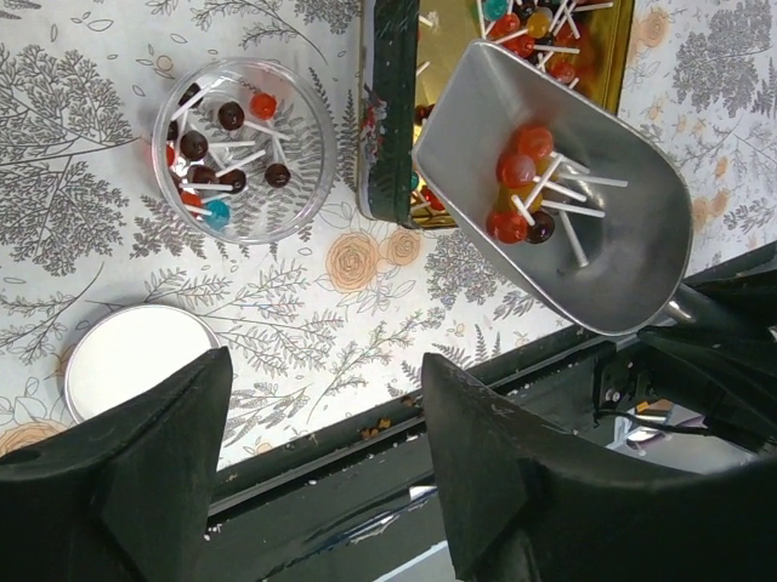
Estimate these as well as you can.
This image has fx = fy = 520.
1. Does the white round lid appear somewhere other than right of the photo's centre?
Yes.
2. If this photo were flipped vertically, would the white round lid appear on the left or right side of the gripper?
Left.
